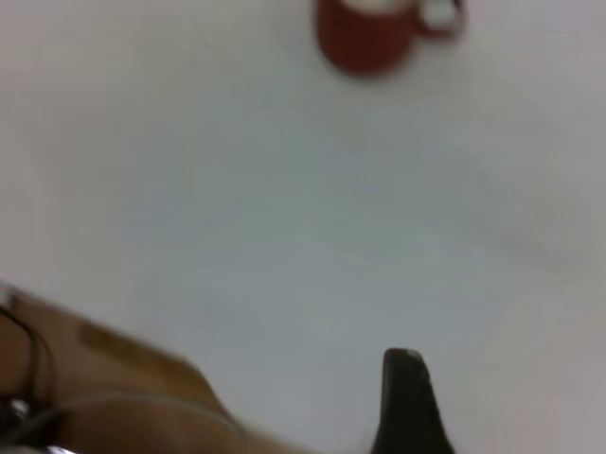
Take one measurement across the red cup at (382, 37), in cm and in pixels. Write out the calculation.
True size ≈ 11.5 cm
Opposite edges: (317, 37), (454, 37)
Apparent size = 454 - 317 = 137 px
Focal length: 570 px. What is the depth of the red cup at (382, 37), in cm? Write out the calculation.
Distance from the camera = focal length * true size / apparent size = 570 * 11.5 / 137 = 47.8 cm
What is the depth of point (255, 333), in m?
0.442
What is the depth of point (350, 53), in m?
0.467
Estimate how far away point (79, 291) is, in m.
0.459
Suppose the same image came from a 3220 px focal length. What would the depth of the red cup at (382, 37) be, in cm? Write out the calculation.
Distance from the camera = focal length * true size / apparent size = 3220 * 11.5 / 137 = 270.3 cm
